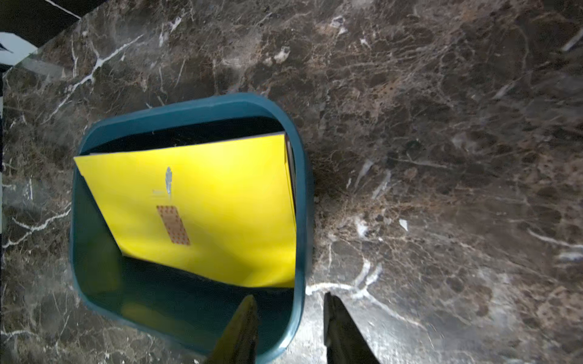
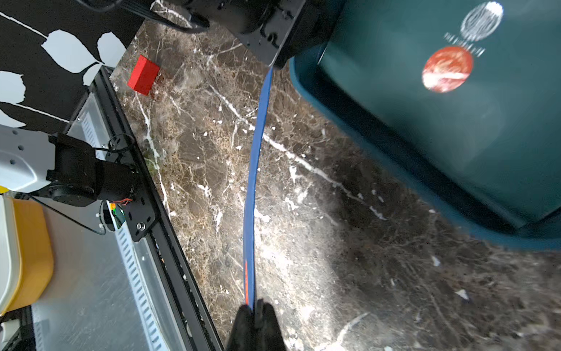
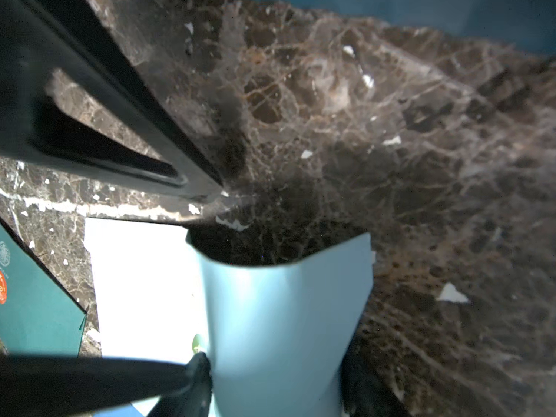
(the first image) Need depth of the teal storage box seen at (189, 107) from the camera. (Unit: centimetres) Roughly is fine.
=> 15
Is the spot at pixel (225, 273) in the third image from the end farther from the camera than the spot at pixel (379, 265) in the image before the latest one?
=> no
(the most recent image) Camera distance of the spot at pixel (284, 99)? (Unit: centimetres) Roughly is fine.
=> 10
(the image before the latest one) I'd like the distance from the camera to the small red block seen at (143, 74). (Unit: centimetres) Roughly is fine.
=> 42
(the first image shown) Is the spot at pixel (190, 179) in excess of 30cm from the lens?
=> no
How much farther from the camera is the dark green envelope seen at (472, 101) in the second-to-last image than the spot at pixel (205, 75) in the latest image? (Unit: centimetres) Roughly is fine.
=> 8
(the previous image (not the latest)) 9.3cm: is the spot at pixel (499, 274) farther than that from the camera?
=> yes
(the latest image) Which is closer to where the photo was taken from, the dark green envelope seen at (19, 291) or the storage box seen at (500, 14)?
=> storage box
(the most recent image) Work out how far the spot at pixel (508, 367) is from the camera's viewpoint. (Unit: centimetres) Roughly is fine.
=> 8
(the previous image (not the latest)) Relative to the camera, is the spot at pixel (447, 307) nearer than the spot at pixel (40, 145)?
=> yes
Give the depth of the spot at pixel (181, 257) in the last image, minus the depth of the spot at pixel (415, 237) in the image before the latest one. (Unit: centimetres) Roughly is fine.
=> -11
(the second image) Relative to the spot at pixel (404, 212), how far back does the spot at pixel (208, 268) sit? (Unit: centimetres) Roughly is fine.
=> 8
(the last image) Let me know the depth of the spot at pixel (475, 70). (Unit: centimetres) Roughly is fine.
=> 7
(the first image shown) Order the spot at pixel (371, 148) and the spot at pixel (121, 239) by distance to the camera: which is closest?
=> spot at pixel (371, 148)
